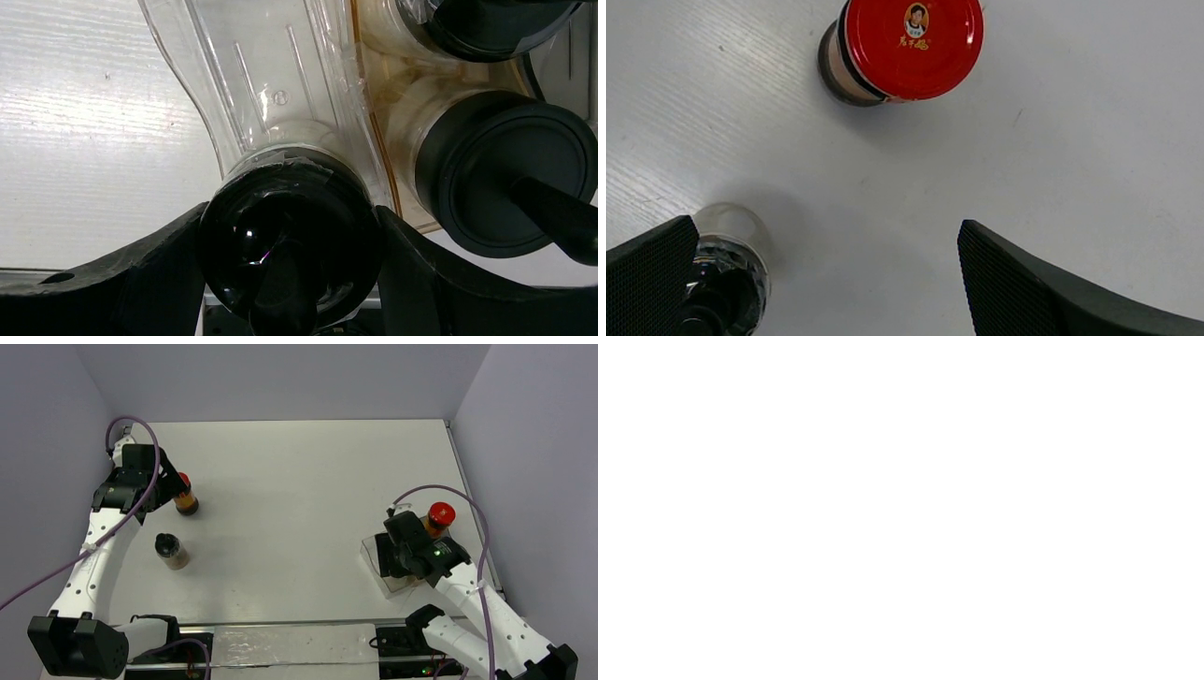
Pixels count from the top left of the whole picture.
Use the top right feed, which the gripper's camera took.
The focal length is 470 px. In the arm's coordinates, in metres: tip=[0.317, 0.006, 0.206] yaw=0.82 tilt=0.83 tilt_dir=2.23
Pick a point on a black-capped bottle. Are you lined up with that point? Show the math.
Black-capped bottle: at (720, 294)
Going straight down, the gripper lands at: (791, 176)
Offset right in the image ≈ -0.040 m
Offset up in the image ≈ -0.047 m
Image right, in the arm's axes = (cos(yaw), sin(yaw)) = (cos(0.82), sin(0.82)) = (0.682, 0.731)
Image up, in the arm's axes = (-sin(yaw), cos(yaw)) = (-0.731, 0.682)
Move = offset right · image right + offset up · image up = -0.040 · (0.682, 0.731) + (-0.047) · (-0.731, 0.682) = (0.007, -0.061) m
Goal = tip + move = (0.317, 0.006) + (0.007, -0.061) = (0.324, -0.055) m
Distance to move = √(0.007² + (-0.061)²) = 0.061 m
Lined up (within 0.02 m)? 0.061 ≥ 0.02, so no
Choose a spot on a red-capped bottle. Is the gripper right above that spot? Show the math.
Red-capped bottle: at (910, 31)
Going straight down, the gripper lands at: (791, 176)
Offset right in the image ≈ 0.047 m
Offset up in the image ≈ 0.078 m
Image right, in the arm's axes = (cos(yaw), sin(yaw)) = (cos(0.82), sin(0.82)) = (0.682, 0.731)
Image up, in the arm's axes = (-sin(yaw), cos(yaw)) = (-0.731, 0.682)
Move = offset right · image right + offset up · image up = 0.047 · (0.682, 0.731) + 0.078 · (-0.731, 0.682) = (-0.025, 0.088) m
Goal = tip + move = (0.317, 0.006) + (-0.025, 0.088) = (0.292, 0.094) m
Distance to move = √((-0.025)² + 0.088²) = 0.091 m
Lined up (within 0.02 m)? 0.091 ≥ 0.02, so no
